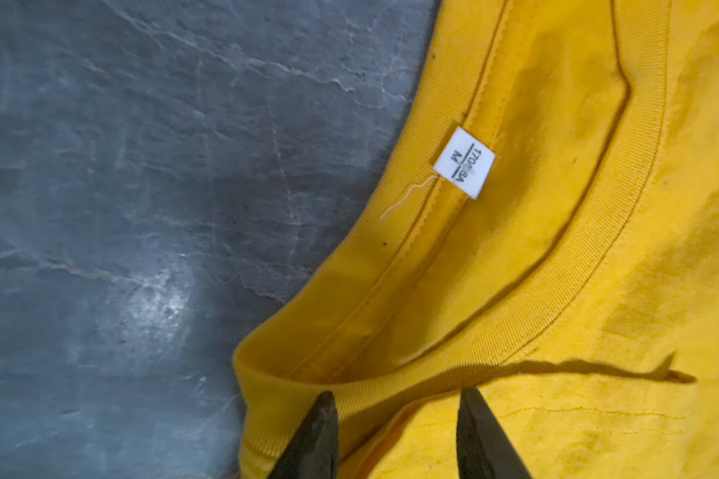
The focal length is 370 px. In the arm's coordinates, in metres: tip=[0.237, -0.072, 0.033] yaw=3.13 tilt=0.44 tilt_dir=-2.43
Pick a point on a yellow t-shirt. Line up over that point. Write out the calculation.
Yellow t-shirt: at (671, 289)
Spot straight below the gripper: (382, 382)
Offset right in the picture ≈ 0.115 m
Offset up in the picture ≈ 0.011 m
Picture right, in the arm's axes = (cos(yaw), sin(yaw)) = (cos(3.13), sin(3.13)) = (-1.000, 0.012)
Picture up, in the arm's axes = (-sin(yaw), cos(yaw)) = (-0.012, -1.000)
Move = offset right × picture right + offset up × picture up = 0.115 × (-1.000, 0.012) + 0.011 × (-0.012, -1.000) = (-0.115, -0.010) m
Goal = tip + move = (0.237, -0.072) + (-0.115, -0.010) = (0.122, -0.082) m
Length of the move = √((-0.115)² + (-0.010)²) = 0.115 m
Lined up before the move (within 0.02 m)? 0.115 ≥ 0.02, so no
